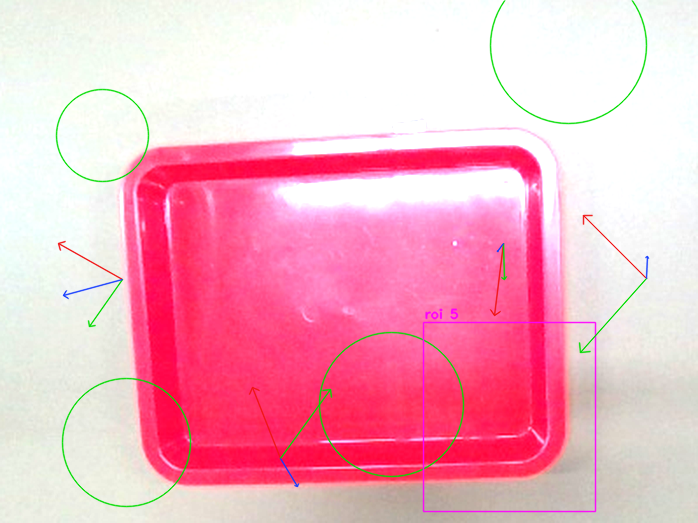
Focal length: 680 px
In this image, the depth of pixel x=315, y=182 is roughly 543 mm.
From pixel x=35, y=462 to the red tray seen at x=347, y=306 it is 298 mm.
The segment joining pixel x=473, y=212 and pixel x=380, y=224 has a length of 73 mm.
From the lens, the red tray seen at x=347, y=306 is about 542 mm away.
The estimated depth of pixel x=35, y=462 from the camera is 591 mm.
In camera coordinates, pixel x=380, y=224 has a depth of 536 mm.
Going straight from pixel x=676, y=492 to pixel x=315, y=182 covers 378 mm.
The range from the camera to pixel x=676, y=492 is 503 mm.
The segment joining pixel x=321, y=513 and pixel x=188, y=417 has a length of 135 mm.
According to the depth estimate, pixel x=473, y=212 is 523 mm from the camera.
